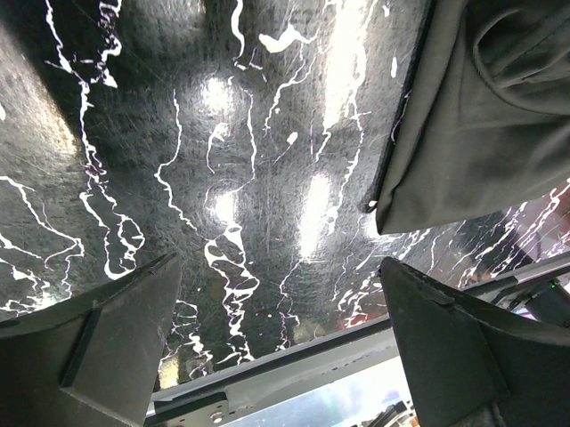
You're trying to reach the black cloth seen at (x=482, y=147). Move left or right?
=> Right.
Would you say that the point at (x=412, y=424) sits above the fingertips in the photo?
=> No.
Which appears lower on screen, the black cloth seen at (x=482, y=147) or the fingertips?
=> The fingertips.
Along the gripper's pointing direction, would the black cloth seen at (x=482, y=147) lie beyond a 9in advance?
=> No.
